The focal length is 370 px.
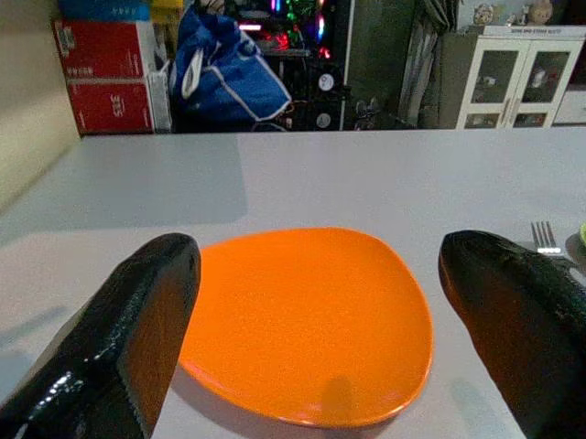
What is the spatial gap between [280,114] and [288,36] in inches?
19.22

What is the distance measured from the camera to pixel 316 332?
28.2 centimetres

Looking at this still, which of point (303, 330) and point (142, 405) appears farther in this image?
point (303, 330)

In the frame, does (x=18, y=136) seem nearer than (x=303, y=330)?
No

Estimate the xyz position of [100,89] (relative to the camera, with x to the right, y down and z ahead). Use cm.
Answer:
(-38.6, -25.5, 74.3)

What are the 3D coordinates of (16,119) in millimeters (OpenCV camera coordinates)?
(-414, -145, 556)

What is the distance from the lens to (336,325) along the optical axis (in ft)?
0.946

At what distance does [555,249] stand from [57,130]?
79.0 centimetres

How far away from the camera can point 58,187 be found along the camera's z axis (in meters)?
0.518

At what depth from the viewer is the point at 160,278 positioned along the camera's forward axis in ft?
0.243

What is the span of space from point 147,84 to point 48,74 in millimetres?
171

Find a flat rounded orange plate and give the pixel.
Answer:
(311,316)

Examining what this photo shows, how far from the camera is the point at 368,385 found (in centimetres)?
23.5

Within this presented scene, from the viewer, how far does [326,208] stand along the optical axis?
48.0cm

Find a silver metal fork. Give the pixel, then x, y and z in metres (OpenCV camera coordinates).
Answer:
(548, 240), at (0.281, 0.026, 0.409)

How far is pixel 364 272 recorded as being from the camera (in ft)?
1.122

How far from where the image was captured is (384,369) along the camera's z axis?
24.7 cm

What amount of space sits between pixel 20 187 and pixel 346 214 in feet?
1.578

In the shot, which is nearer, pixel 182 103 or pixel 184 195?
pixel 184 195
